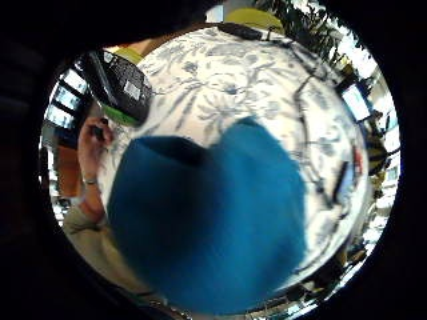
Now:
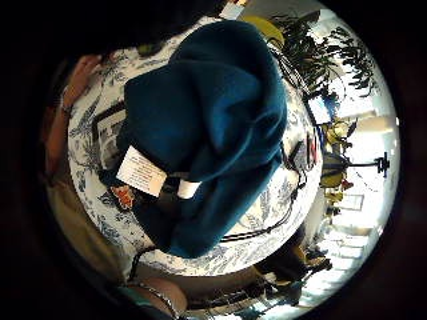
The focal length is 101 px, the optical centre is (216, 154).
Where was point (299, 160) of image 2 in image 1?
[343, 192]
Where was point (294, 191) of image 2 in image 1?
[334, 225]
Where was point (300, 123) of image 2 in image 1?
[343, 131]
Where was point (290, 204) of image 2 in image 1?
[328, 239]
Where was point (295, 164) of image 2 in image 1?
[338, 200]
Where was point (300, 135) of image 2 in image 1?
[346, 150]
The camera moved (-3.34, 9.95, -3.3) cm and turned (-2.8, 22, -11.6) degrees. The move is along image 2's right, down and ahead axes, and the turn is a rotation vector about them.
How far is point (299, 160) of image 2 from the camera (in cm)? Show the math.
In image 1: (343, 192)
Lens distortion: too large to triangulate
Estimated depth ≈ 22.3 cm
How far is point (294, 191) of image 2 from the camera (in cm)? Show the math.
In image 1: (334, 225)
Lens distortion: too large to triangulate
Estimated depth ≈ 22.7 cm
